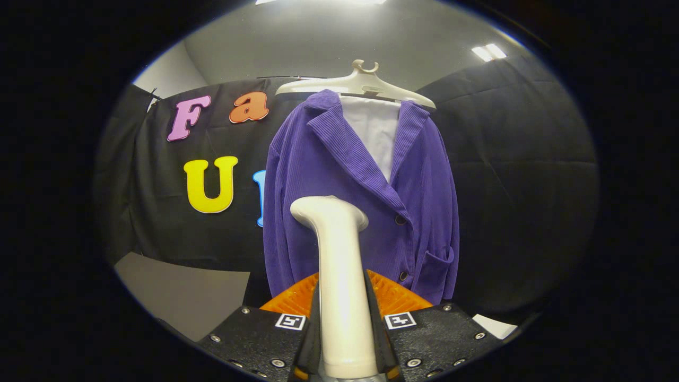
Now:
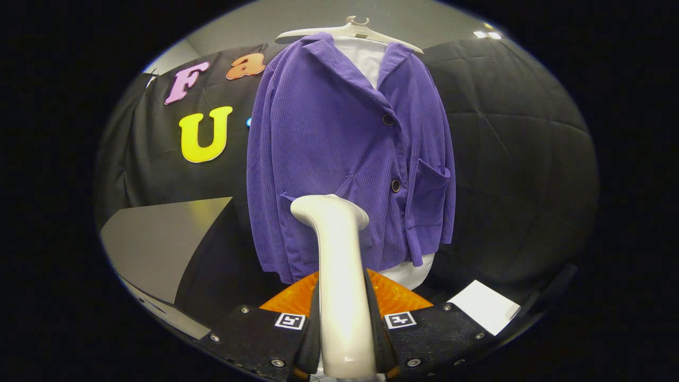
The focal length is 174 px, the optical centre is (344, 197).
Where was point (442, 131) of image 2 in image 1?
[451, 213]
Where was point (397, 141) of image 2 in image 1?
[407, 239]
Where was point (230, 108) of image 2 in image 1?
[235, 159]
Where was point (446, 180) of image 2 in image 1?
[450, 262]
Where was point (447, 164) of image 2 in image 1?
[453, 242]
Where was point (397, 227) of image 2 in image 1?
hidden
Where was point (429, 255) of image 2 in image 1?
hidden
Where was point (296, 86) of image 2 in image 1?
[307, 188]
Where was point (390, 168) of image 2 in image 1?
[399, 265]
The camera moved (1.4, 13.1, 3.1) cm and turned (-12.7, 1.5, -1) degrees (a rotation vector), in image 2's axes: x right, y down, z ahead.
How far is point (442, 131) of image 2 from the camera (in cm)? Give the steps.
Same point in image 1: (451, 213)
Lens distortion: too large to triangulate
Estimated depth ≈ 30.2 cm
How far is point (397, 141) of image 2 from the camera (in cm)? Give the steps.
Same point in image 1: (407, 239)
Lens distortion: too large to triangulate
Estimated depth ≈ 27.2 cm
